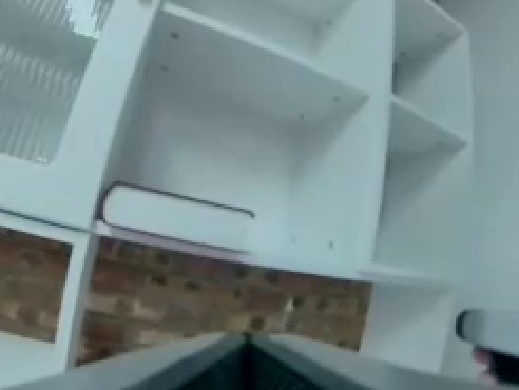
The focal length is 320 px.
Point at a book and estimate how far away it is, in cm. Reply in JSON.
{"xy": [176, 220], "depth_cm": 35.5}
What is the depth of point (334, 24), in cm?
73.8
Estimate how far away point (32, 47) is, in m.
0.345
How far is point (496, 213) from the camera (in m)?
0.812
